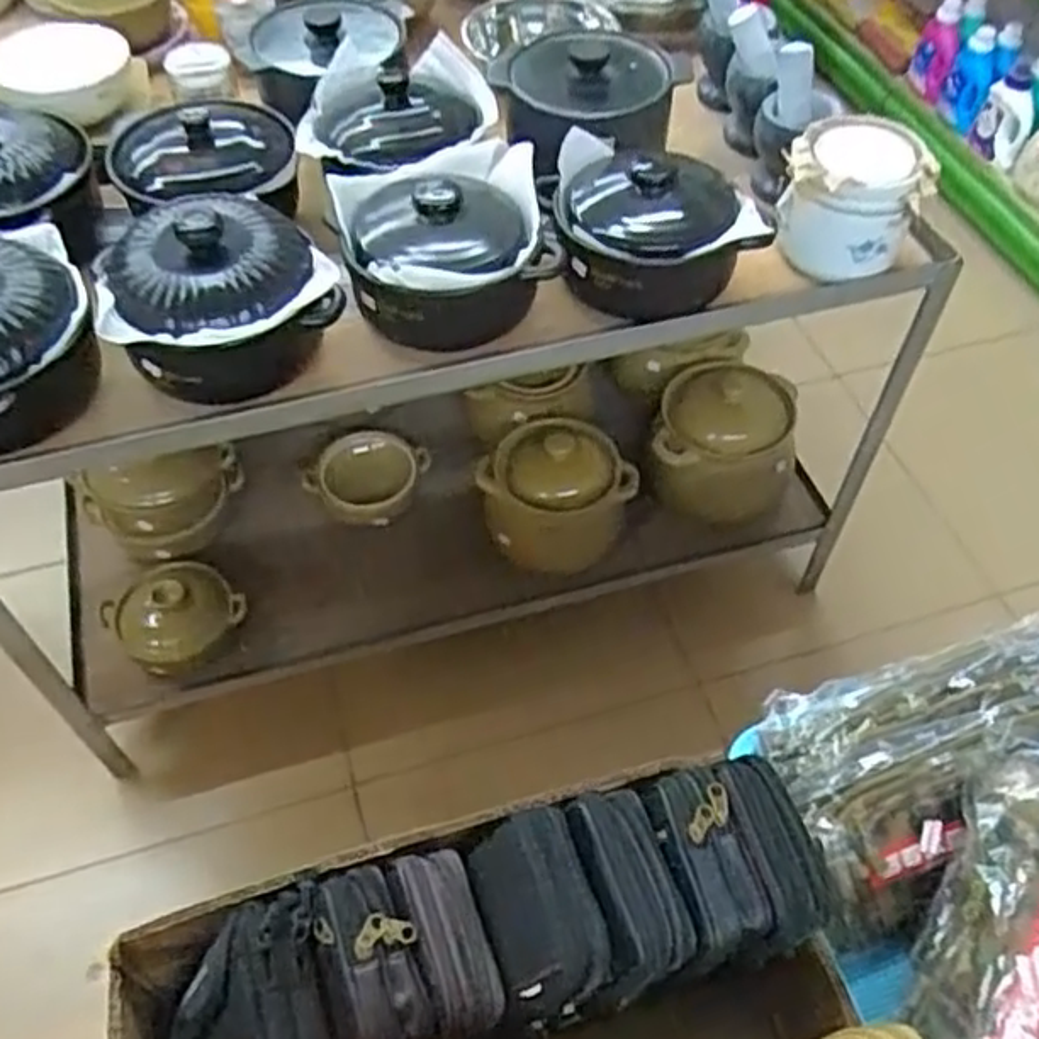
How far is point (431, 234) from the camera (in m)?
1.064
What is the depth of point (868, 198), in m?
1.099
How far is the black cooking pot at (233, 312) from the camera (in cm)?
104.3
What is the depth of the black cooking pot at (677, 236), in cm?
113.8
